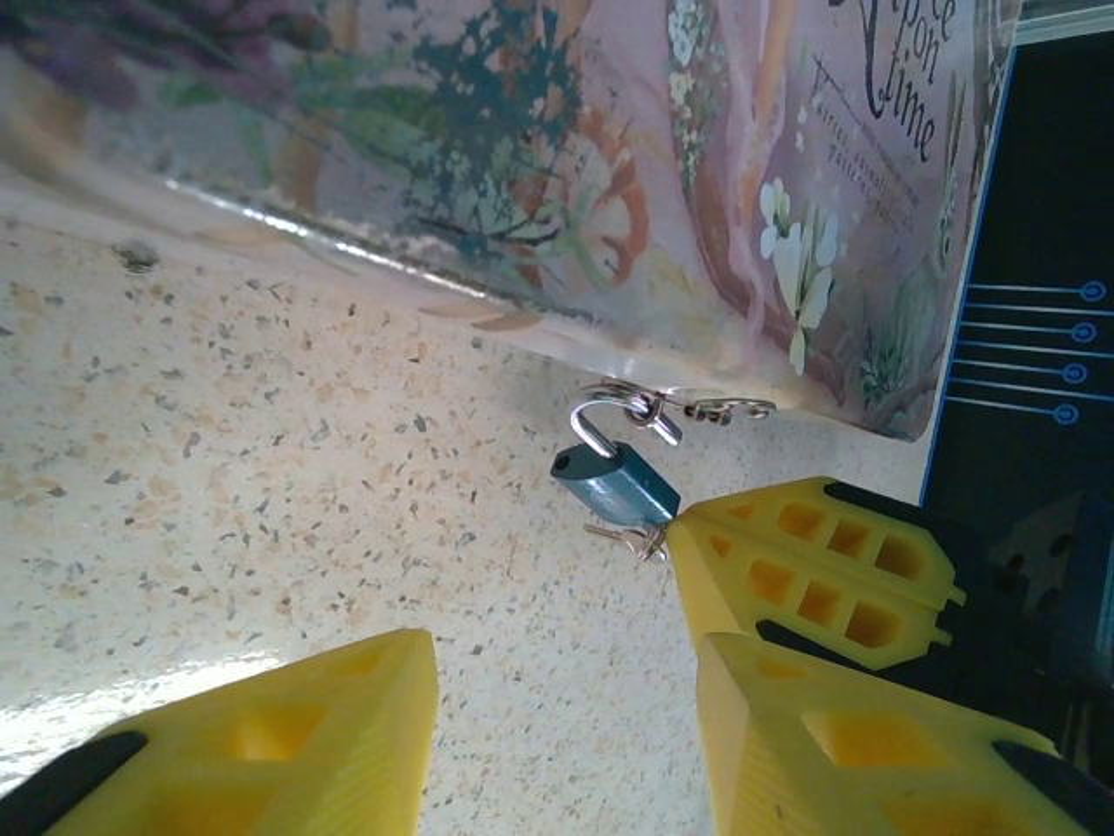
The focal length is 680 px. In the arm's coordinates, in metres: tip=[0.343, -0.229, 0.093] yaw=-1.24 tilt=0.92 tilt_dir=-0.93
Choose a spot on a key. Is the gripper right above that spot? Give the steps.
Key: pixel (630, 539)
Going straight down, the gripper lands at: (271, 523)
Gap right in the image ≈ 0.078 m
Gap up in the image ≈ -0.018 m
Image right, in the arm's axes = (cos(yaw), sin(yaw)) = (cos(-1.24), sin(-1.24)) = (0.325, -0.946)
Image up, in the arm's axes = (-sin(yaw), cos(yaw)) = (0.946, 0.325)
Move = gap right × image right + gap up × image up = 0.078 × (0.325, -0.946) + (-0.018) × (0.946, 0.325) = (0.008, -0.080) m
New position = tip + move = (0.343, -0.229) + (0.008, -0.080) = (0.351, -0.309) m
Distance to move = √(0.008² + (-0.080)²) = 0.080 m
Lined up (within 0.02 m)? 0.080 ≥ 0.02, so no
